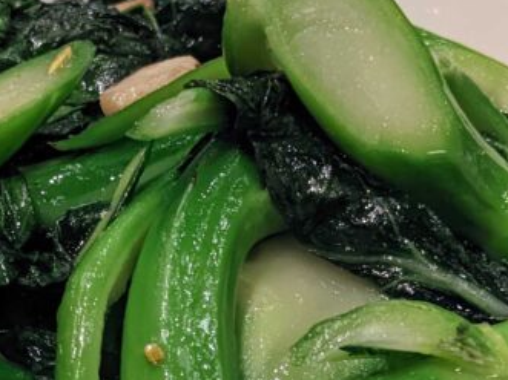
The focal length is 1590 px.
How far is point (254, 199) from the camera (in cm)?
24.9
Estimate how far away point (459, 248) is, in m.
0.250
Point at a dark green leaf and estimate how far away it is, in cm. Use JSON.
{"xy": [369, 215], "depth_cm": 24.7}
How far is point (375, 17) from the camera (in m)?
0.243
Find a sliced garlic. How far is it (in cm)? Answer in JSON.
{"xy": [145, 83], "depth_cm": 27.8}
